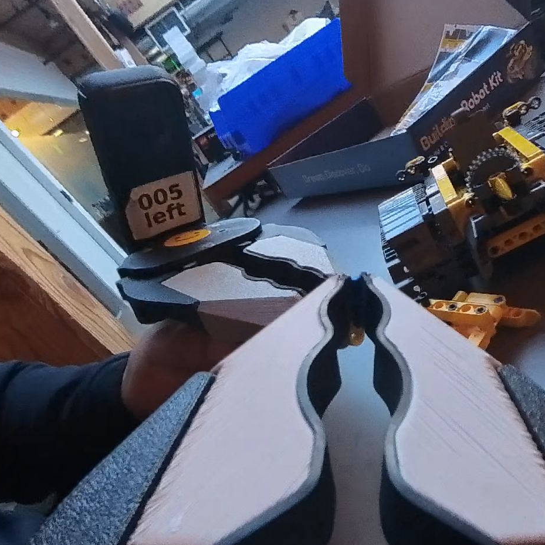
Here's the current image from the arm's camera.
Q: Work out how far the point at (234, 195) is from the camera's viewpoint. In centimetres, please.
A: About 90.7 centimetres
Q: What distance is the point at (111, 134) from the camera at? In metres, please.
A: About 0.247 metres
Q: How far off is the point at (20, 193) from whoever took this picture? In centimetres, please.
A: About 472.8 centimetres
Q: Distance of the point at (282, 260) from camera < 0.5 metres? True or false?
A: True
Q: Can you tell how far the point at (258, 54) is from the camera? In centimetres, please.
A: About 90.5 centimetres
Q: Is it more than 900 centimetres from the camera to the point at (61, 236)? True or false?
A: False
